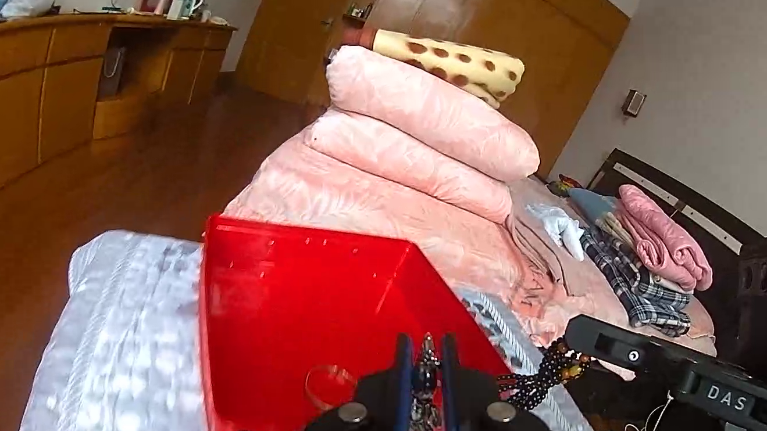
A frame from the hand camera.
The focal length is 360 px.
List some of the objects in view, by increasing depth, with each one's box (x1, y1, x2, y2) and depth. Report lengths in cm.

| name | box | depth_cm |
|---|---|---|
| pink rolled blanket | [304, 107, 512, 224] | 90.4 |
| pink folded towel | [618, 185, 713, 290] | 96.5 |
| plaid clothing | [582, 227, 691, 337] | 100.6 |
| white plastic bag | [526, 203, 584, 261] | 119.2 |

